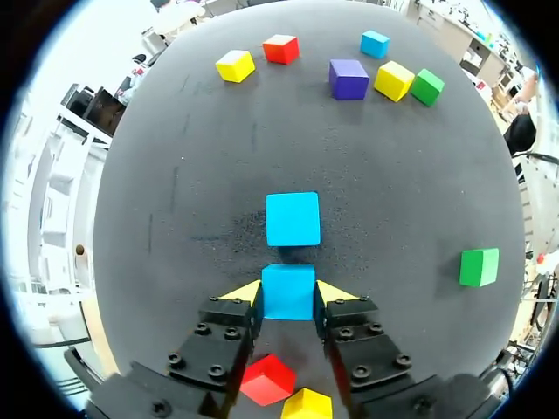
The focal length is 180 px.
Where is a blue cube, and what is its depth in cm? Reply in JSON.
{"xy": [292, 213], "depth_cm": 10.5}
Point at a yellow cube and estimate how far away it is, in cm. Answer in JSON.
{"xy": [393, 82], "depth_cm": 12.1}
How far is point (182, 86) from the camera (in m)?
0.191
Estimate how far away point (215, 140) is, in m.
0.158
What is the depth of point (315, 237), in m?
0.101
